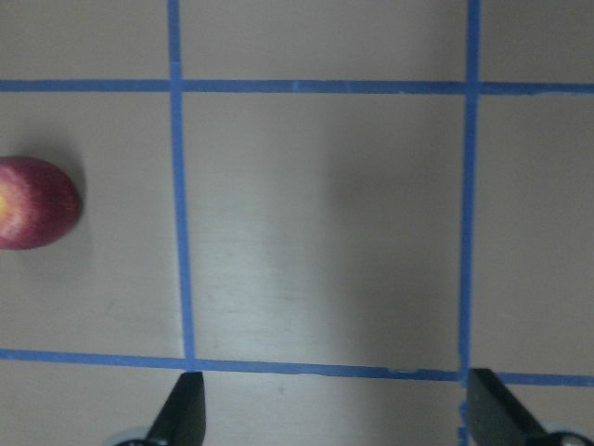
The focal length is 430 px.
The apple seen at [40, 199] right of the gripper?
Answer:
Nope
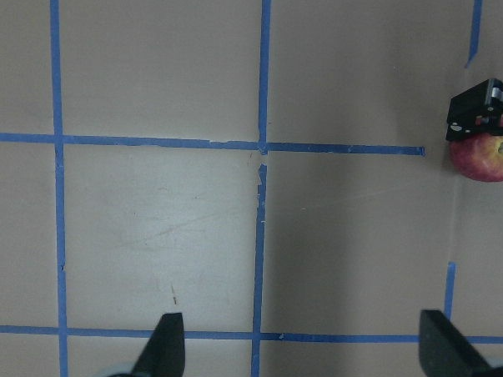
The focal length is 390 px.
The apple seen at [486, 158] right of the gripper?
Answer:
Yep
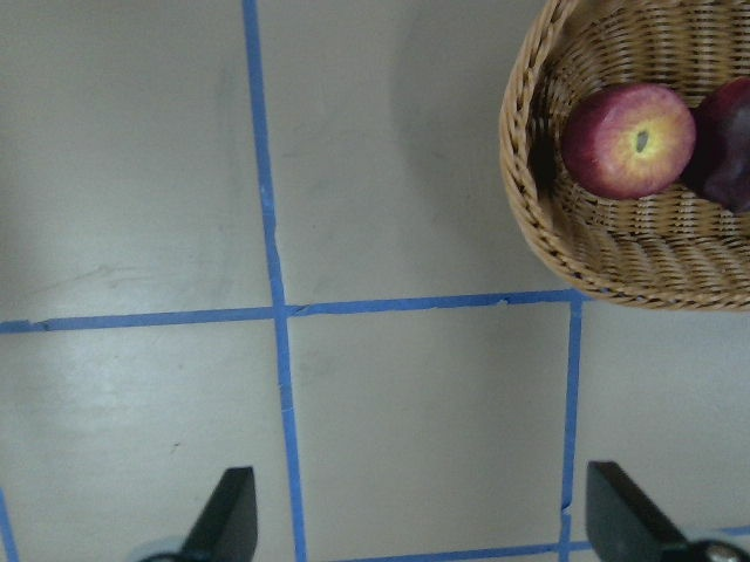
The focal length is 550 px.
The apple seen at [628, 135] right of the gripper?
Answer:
Yep
